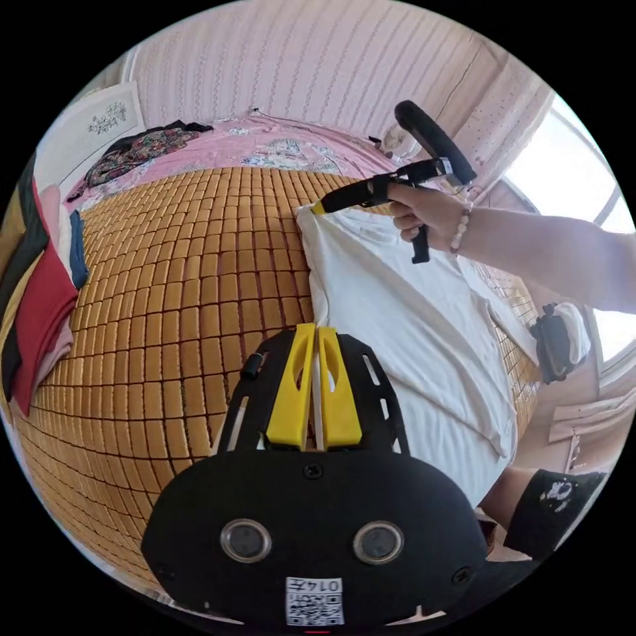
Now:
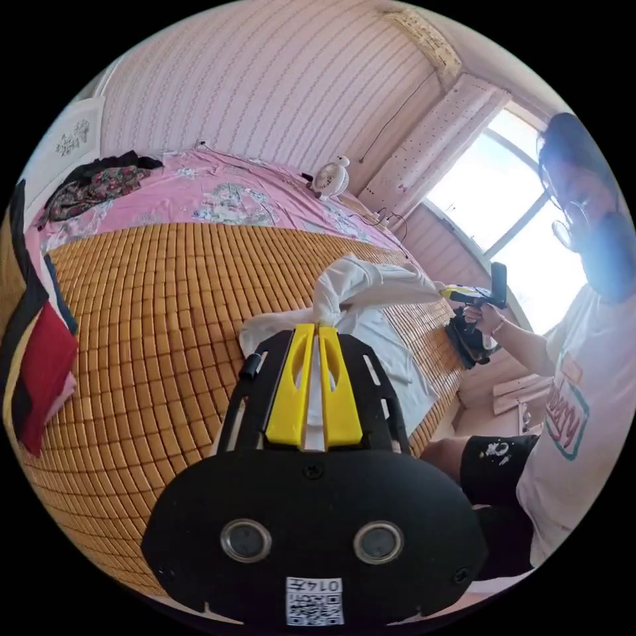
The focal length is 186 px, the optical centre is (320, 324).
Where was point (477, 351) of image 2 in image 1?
[561, 364]
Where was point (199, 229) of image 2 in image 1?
[248, 172]
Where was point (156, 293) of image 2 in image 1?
[181, 234]
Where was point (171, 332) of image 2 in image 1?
[187, 280]
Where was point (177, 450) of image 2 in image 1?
[165, 448]
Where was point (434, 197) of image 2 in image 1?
[514, 177]
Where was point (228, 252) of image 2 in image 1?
[282, 193]
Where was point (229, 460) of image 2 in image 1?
on the gripper
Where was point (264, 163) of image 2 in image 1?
[325, 126]
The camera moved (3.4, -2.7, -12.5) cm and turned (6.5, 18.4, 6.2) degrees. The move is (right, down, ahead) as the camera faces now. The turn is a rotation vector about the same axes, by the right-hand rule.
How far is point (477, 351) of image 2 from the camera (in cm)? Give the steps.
Same point in image 1: (561, 364)
Lens distortion: too large to triangulate
Depth ≈ 68.8 cm
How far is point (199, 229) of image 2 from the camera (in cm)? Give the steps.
Same point in image 1: (248, 172)
Lens distortion: too large to triangulate
Depth ≈ 41.7 cm
